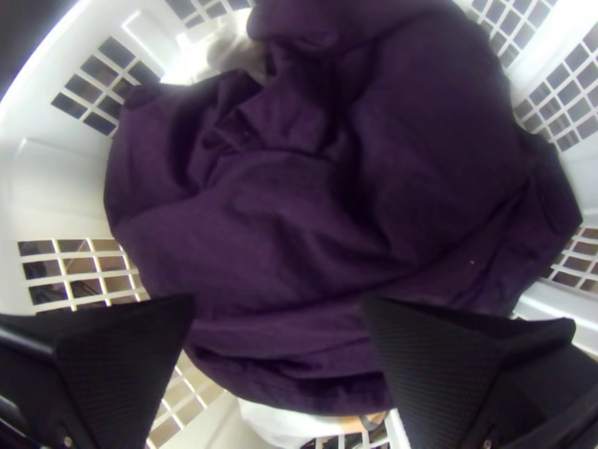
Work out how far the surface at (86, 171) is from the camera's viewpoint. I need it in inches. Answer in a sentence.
The surface at (86, 171) is at a depth of 9 in.
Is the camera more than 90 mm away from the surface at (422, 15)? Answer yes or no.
Yes.
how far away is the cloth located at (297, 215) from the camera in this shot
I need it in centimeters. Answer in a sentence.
From the lens, the cloth located at (297, 215) is about 16 cm away.
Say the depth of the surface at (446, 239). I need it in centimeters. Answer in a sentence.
The distance between the lens and the surface at (446, 239) is 16 cm.
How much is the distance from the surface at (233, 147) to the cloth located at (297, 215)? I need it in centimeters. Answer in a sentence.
The surface at (233, 147) and the cloth located at (297, 215) sit about 6 cm from each other.
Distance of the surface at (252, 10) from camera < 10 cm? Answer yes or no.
No.
